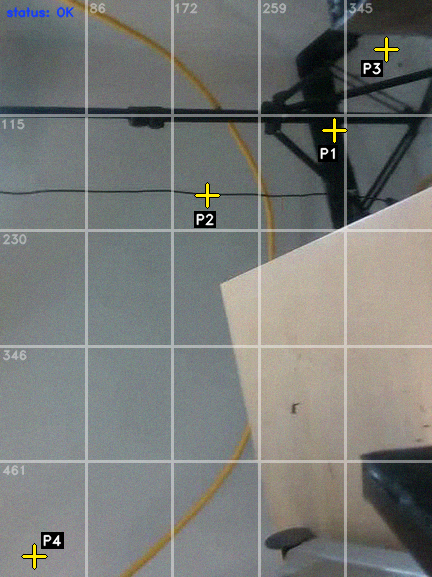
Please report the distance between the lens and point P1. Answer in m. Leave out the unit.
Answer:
1.75
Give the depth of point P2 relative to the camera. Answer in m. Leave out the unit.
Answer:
1.45
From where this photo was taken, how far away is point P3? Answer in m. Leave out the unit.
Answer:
1.60
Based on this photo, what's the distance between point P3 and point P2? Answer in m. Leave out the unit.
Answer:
0.58
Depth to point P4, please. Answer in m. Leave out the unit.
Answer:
1.14
